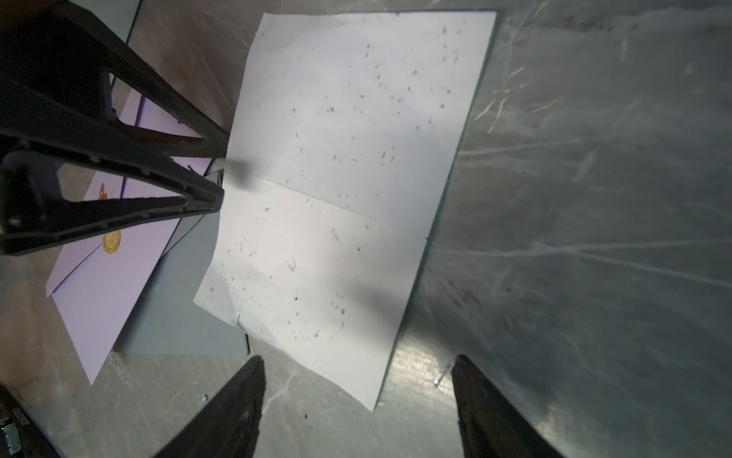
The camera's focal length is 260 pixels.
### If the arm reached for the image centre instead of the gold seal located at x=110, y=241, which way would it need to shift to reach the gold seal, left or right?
Left.

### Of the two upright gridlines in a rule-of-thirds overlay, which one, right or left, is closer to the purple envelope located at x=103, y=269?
Left.

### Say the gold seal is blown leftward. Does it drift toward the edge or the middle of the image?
The edge.

